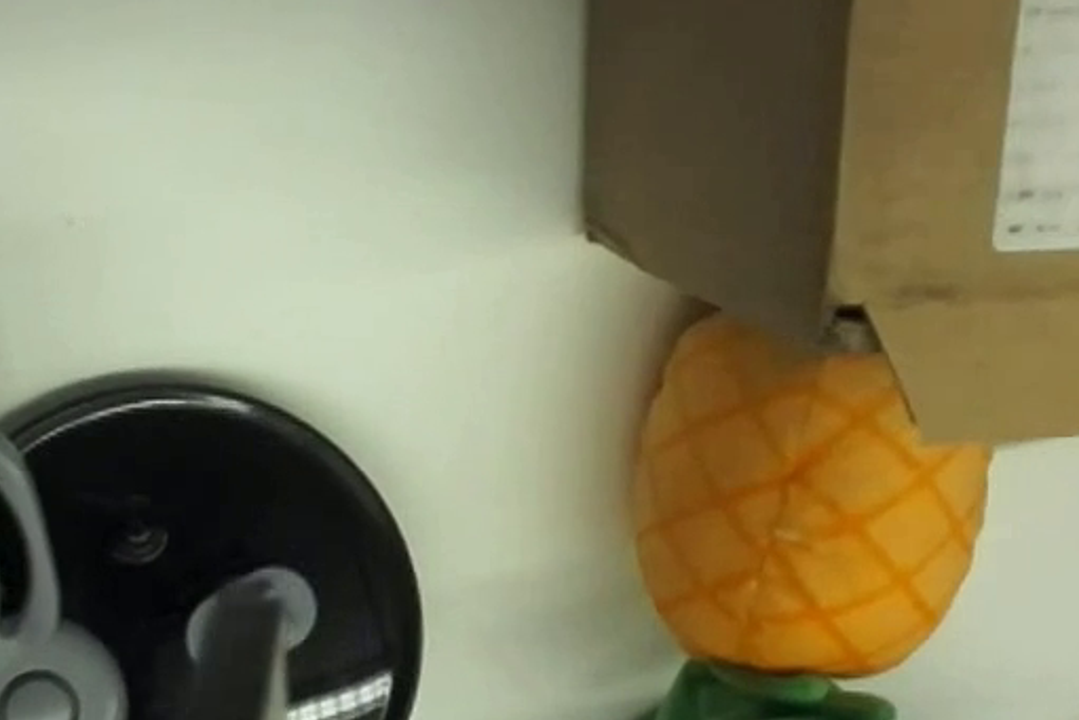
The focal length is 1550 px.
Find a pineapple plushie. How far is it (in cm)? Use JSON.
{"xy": [805, 514], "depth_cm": 33.8}
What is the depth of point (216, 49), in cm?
33.2
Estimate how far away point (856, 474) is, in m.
0.34
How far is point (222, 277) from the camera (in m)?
0.35
